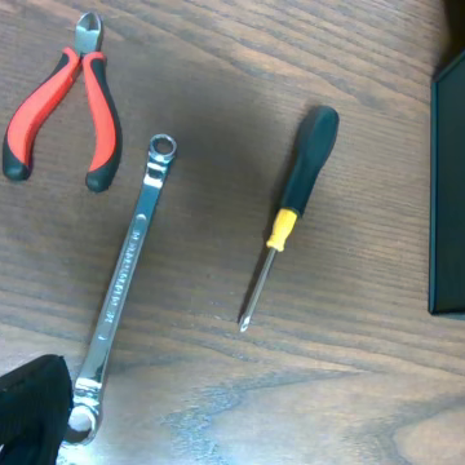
Operator: In the wrist view, how should the gripper be shifted to sit in line with the wrench? A rough figure will do.
Robot: left 4 inches / down 4 inches
Operator: To get my fingers lined up with the pliers, which way and how far do I move sideways? A rough figure will do.
Robot: left 5 inches
Operator: How much more forward travel do the fingers need to be level with the screwdriver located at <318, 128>? A rough figure will do.
Robot: 8 inches
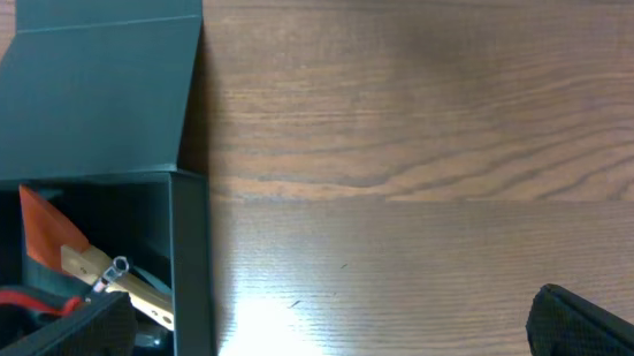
Operator: To get my fingers lined up with the lid located at <77, 115>, which way and how far do I move sideways? A rough figure will do.
Robot: left 8 inches
Operator: How much more forward travel do the fingers need to be level with the lid located at <77, 115>? A rough figure will do.
Robot: 10 inches
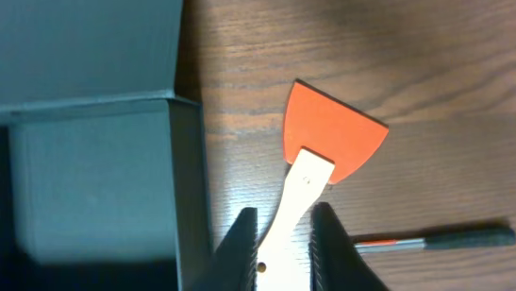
Operator: To get my fingers lined up with the screwdriver, which way and how far do I move sideways? A rough figure will do.
Robot: right 8 inches
Operator: How much more forward travel do the fingers need to be level with the scraper located at <334, 136>? A rough figure will do.
Robot: 7 inches
